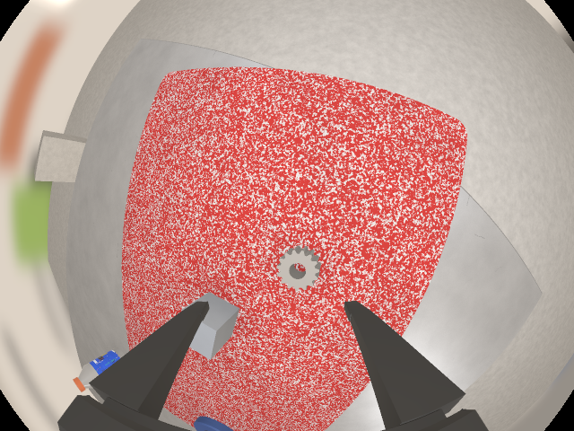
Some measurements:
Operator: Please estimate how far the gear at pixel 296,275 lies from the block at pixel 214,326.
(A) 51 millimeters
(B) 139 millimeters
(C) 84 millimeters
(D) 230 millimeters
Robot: (C)
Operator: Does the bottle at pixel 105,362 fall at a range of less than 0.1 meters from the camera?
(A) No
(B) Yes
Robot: (A)
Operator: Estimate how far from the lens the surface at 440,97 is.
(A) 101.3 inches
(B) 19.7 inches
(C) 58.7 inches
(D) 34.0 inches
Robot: (D)
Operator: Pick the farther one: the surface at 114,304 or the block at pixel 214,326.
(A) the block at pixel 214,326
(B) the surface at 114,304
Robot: (B)
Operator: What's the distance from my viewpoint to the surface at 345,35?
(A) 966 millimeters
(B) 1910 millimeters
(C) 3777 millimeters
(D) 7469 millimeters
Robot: (A)
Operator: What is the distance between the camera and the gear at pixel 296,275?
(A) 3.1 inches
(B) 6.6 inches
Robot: (B)
